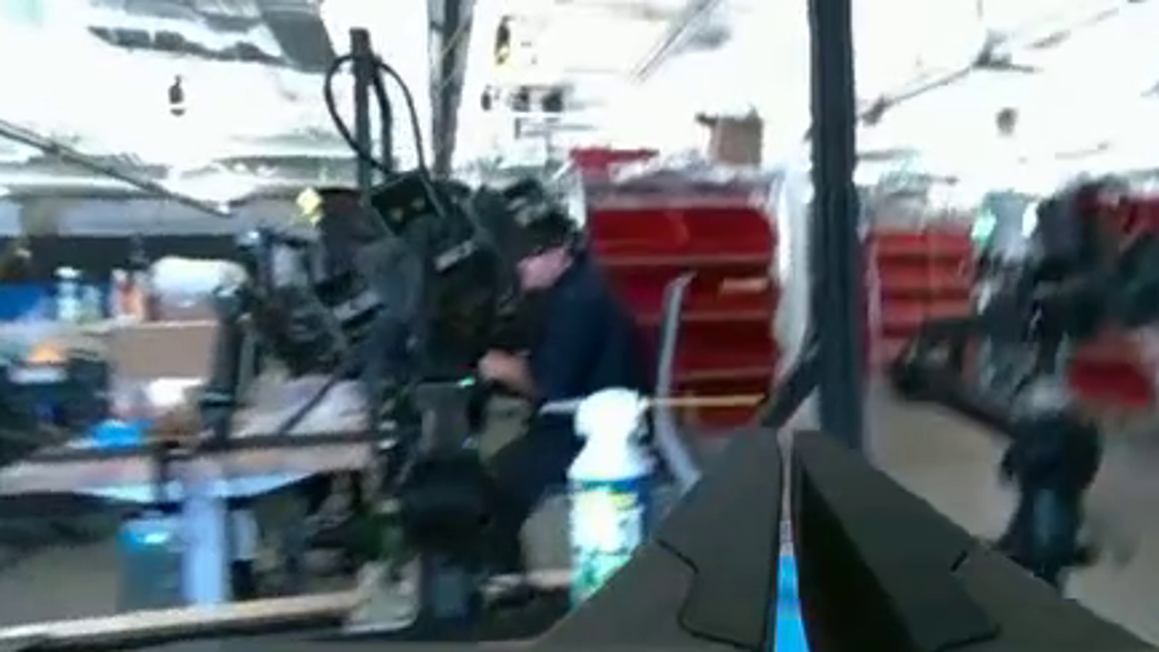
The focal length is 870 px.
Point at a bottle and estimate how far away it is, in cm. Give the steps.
Position in the image: (612, 474)
Edge pixels: (570, 495), (650, 495)
Apparent size = 650 - 570 = 80 px
Actual size ≈ 6.4 cm
Depth = focal length × actual size / apparent size = 870 × 6.4 / 80 = 69.6 cm
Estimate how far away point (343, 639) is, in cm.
71.0
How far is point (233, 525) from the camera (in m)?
2.188
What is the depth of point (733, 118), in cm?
443.0
